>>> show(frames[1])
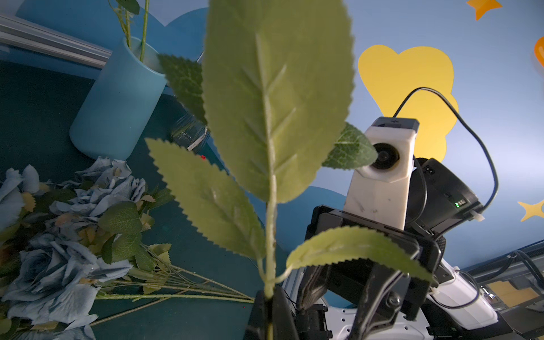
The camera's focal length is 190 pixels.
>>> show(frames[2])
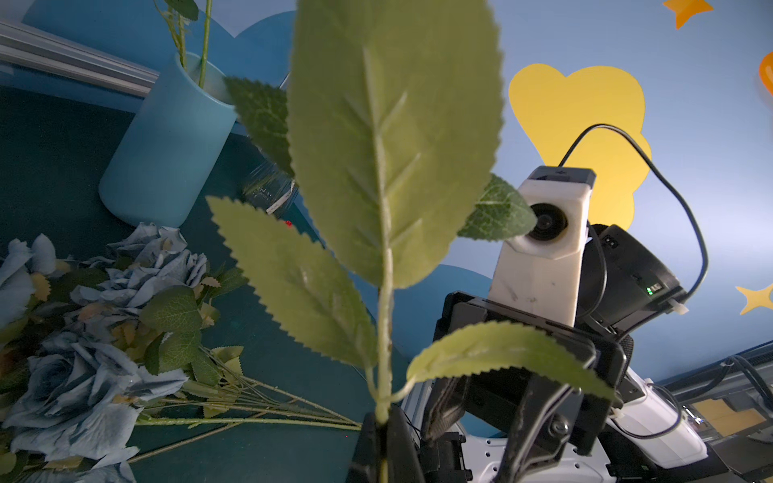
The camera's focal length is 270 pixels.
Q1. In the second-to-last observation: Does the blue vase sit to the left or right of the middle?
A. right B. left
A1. B.

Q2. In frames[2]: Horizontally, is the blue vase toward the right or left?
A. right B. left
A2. B.

